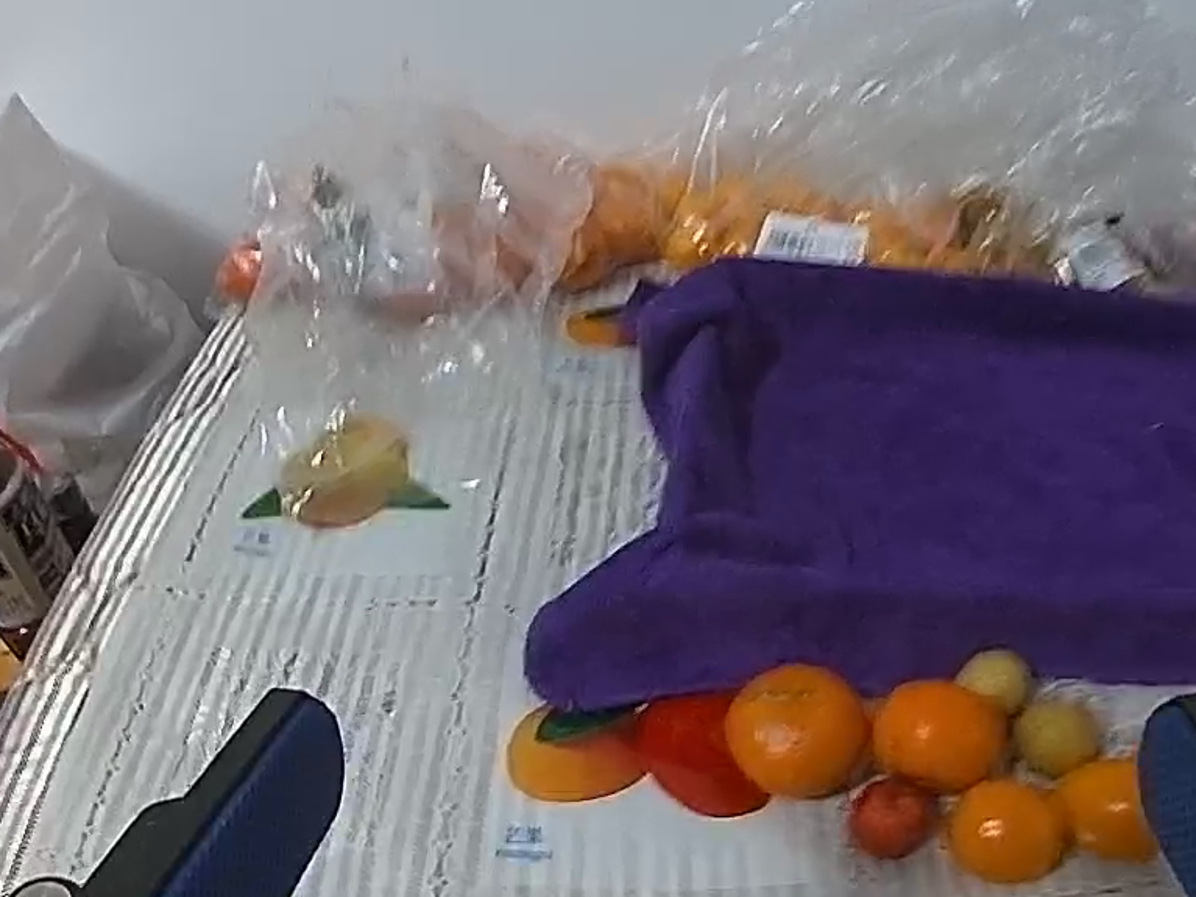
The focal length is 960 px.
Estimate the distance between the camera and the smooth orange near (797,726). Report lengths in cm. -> 27 cm
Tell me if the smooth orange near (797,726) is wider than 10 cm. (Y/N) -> N
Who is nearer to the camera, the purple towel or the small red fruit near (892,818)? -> The small red fruit
